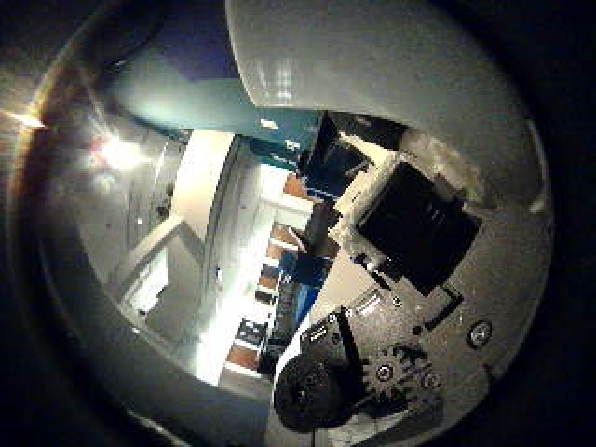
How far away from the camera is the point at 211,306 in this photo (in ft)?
12.415

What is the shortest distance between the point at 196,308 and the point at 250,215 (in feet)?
12.533

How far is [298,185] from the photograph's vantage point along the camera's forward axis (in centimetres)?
565.2

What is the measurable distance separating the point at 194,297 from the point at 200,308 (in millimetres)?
384

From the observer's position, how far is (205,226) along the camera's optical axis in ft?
10.332

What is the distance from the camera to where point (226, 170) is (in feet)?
10.898

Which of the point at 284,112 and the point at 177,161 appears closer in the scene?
the point at 284,112

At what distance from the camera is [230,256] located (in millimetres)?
4583

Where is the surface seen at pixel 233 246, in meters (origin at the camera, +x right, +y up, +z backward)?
(-2.199, -0.926, -4.714)

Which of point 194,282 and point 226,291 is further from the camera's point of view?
point 226,291

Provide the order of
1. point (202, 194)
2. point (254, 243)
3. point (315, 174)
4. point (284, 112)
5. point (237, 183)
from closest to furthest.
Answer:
point (284, 112)
point (315, 174)
point (202, 194)
point (237, 183)
point (254, 243)

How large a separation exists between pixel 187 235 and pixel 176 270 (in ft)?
4.045

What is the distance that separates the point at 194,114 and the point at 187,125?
37.55 inches

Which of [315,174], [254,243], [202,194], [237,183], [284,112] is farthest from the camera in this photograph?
[254,243]

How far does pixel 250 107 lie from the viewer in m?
1.770

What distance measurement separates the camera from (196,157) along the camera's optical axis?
3104 millimetres

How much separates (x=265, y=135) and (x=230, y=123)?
82.2 cm

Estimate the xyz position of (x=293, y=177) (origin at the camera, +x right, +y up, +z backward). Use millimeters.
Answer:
(-99, 1762, -5650)

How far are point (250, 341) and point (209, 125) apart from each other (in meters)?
7.780

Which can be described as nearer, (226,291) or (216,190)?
(216,190)

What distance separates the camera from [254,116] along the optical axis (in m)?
2.043

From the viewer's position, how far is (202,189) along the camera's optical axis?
3.121 metres

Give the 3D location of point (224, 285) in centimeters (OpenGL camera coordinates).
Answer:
(-256.8, -235.2, -446.4)
